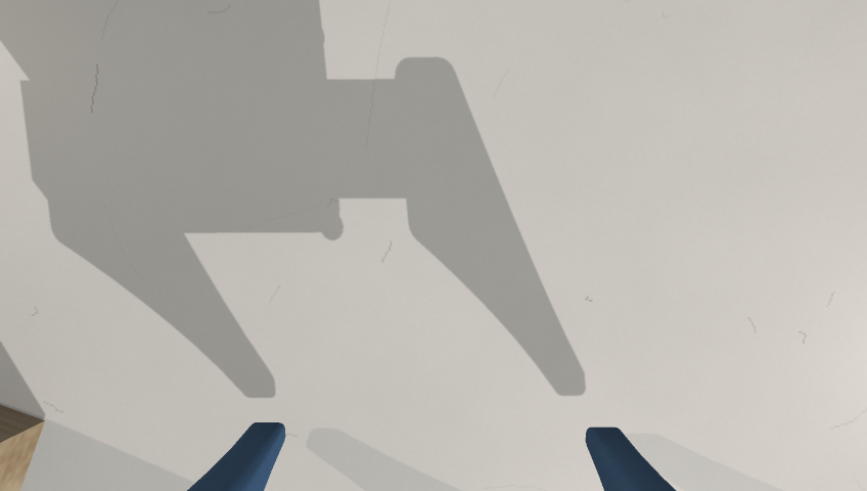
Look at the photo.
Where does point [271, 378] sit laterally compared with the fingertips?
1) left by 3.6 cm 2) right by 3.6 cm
1) left by 3.6 cm
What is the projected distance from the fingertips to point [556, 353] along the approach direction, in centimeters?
1.1 cm
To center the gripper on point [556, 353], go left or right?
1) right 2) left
1) right
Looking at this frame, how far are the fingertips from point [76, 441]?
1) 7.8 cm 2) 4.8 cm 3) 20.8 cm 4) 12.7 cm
1) 7.8 cm
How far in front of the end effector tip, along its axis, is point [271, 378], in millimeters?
9 mm
